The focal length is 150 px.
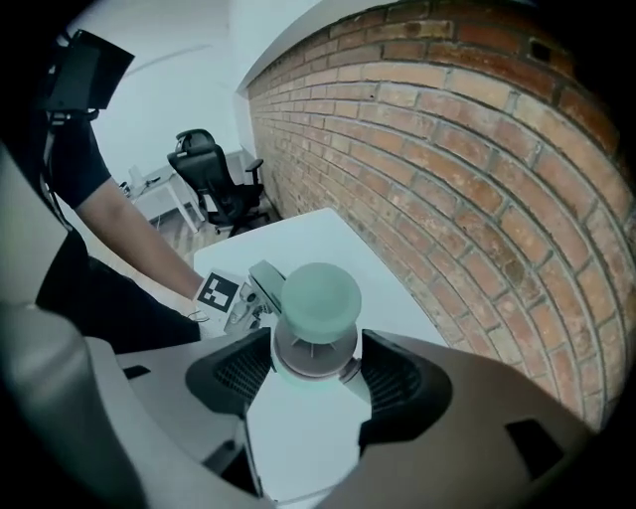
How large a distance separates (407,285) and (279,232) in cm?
48.5

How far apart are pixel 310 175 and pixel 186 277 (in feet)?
2.338

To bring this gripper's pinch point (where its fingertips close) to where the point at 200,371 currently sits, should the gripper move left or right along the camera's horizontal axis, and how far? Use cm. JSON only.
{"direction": "left", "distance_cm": 3.5}

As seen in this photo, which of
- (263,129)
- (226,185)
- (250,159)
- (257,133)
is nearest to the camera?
(226,185)

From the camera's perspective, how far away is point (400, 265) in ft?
1.396

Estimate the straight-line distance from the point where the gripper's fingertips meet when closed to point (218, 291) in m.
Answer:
0.180

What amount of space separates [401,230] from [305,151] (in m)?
0.621

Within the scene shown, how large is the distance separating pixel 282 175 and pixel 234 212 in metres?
0.511

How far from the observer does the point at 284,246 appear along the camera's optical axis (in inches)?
20.57

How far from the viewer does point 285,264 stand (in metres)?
0.476

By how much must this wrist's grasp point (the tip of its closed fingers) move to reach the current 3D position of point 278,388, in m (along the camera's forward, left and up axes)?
(0.172, 0.075, -0.242)

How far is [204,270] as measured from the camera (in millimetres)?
448

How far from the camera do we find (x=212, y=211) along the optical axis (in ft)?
3.666

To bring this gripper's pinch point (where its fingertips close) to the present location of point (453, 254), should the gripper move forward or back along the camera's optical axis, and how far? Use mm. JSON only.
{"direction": "forward", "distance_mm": 160}

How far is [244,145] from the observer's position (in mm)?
1652

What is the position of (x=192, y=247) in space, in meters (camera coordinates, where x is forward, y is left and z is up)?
(1.514, 1.467, 0.152)

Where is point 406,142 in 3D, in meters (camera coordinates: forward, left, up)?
(0.261, -0.212, 0.268)

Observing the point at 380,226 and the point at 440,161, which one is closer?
the point at 440,161

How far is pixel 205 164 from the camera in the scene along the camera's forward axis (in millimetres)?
768

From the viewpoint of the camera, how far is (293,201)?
1.098 m

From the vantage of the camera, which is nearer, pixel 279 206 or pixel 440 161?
pixel 440 161

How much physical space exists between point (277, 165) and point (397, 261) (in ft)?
3.953

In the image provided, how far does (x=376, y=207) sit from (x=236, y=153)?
1759mm

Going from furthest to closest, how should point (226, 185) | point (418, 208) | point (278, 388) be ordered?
point (226, 185) → point (418, 208) → point (278, 388)

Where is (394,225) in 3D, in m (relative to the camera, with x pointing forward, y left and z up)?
(0.398, -0.228, 0.099)

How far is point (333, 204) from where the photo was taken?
25.20 inches

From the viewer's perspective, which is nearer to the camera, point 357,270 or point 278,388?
point 278,388
